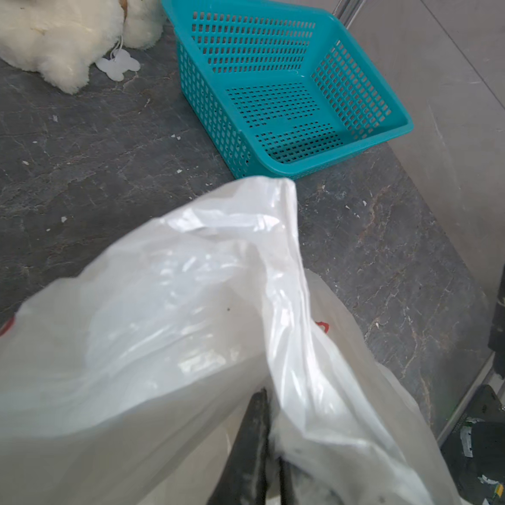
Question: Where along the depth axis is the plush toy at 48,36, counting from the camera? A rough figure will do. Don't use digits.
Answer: three hundred four millimetres

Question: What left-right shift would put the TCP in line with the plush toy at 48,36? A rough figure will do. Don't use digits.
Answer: left two hundred thirty-seven millimetres

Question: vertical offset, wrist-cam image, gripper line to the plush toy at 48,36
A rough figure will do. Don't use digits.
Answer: up one hundred thirty-six millimetres

